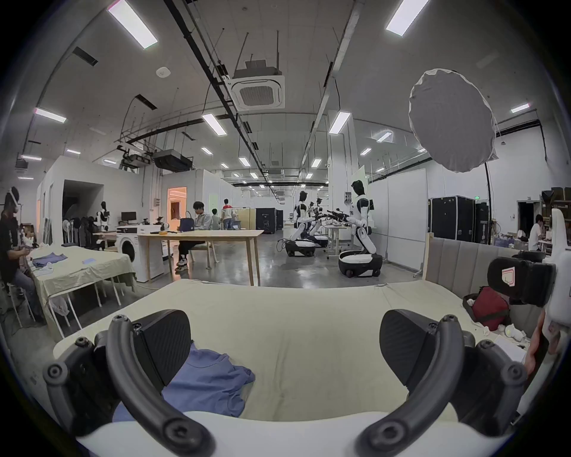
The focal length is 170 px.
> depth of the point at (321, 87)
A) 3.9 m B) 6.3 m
A) 3.9 m
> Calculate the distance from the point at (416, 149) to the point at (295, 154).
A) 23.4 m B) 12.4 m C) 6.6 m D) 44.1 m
C) 6.6 m
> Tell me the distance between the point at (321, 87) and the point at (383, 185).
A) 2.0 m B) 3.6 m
B) 3.6 m
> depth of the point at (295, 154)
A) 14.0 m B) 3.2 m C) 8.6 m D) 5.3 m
C) 8.6 m
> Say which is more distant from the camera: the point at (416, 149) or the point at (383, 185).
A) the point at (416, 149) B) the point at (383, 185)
A) the point at (416, 149)
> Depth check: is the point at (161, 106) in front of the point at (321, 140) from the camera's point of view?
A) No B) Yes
B) Yes
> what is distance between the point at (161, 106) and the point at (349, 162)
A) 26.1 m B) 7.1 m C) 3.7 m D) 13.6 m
B) 7.1 m
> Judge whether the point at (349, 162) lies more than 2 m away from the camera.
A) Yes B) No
A) Yes
